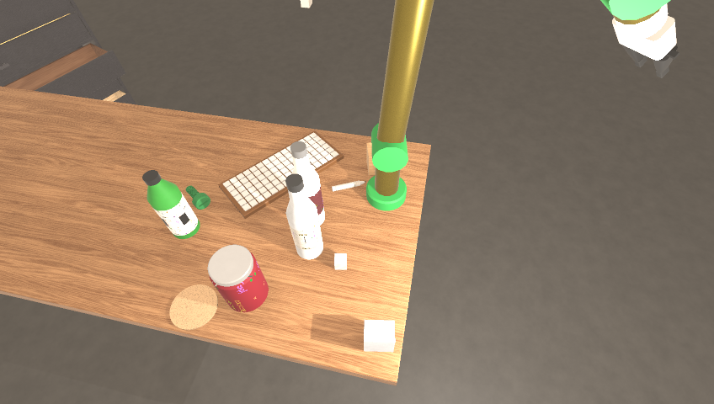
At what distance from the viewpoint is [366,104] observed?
2.150 meters

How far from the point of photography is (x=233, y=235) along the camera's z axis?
0.859 meters

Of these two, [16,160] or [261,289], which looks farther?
[16,160]

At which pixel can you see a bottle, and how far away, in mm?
[303,220], 703 mm

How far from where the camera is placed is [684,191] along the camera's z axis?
67.81 inches

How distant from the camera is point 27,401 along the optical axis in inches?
49.03

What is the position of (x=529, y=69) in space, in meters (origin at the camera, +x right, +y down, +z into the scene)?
(1.071, -0.825, 2.326)

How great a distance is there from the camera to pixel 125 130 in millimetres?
1087

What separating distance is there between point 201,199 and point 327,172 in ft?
1.016

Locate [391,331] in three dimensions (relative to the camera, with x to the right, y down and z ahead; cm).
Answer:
(6.0, 22.8, 66.0)

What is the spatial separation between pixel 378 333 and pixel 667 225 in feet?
5.303

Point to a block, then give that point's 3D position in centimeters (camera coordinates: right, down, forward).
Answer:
[340,261], at (-3.4, 12.4, 78.4)

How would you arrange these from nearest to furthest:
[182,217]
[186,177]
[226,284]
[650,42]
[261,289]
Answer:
1. [650,42]
2. [226,284]
3. [261,289]
4. [182,217]
5. [186,177]

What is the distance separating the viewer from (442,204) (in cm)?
170.4

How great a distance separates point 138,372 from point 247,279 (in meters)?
0.956

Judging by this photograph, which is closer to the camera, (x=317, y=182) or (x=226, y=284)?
(x=226, y=284)

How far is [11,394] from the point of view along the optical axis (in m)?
1.260

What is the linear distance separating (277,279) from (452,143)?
4.629ft

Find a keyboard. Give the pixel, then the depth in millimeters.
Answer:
(273, 174), 951 millimeters

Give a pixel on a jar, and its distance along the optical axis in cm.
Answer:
[238,278], 64.8 cm

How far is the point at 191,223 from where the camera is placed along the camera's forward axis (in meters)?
0.838
